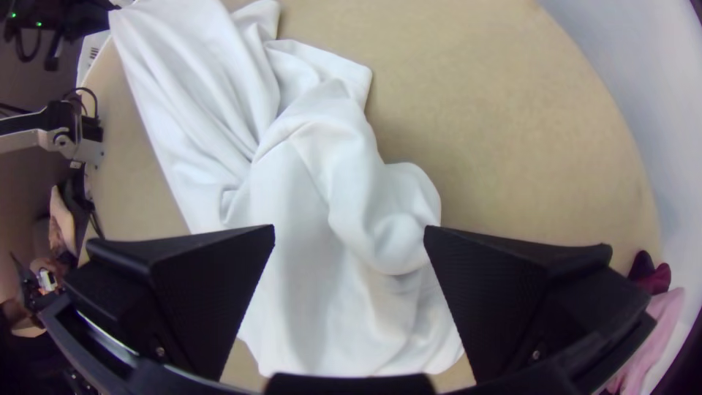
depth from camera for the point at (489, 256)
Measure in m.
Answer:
0.062
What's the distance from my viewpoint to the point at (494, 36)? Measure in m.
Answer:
0.211
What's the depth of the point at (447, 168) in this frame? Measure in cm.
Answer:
20.8
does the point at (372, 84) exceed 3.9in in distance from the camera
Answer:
Yes
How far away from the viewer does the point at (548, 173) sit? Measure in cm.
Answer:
19.2
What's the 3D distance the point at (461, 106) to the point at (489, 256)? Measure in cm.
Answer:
18.0
